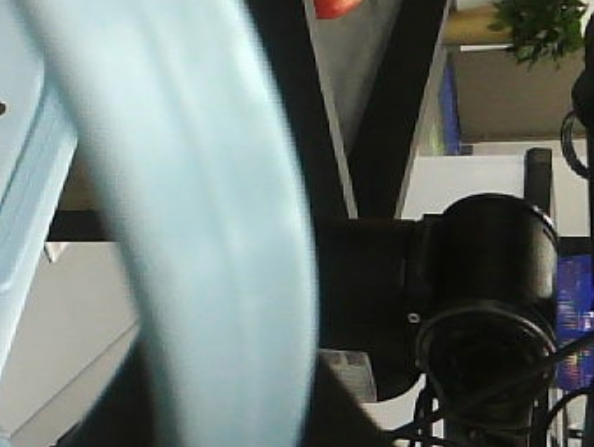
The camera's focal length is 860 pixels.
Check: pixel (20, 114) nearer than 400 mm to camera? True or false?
True.
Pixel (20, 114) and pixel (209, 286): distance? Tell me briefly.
I'd say 234 mm.
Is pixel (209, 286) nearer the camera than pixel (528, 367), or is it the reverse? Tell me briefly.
Pixel (209, 286), it seems.
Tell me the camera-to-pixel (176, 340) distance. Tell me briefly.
Looks like 80 mm.
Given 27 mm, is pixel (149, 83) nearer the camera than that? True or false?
False.
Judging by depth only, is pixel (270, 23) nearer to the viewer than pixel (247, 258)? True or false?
False.
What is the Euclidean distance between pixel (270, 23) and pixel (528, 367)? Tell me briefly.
Roughly 381 mm in a straight line.
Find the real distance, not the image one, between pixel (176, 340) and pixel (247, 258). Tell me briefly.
The distance is about 14 mm.
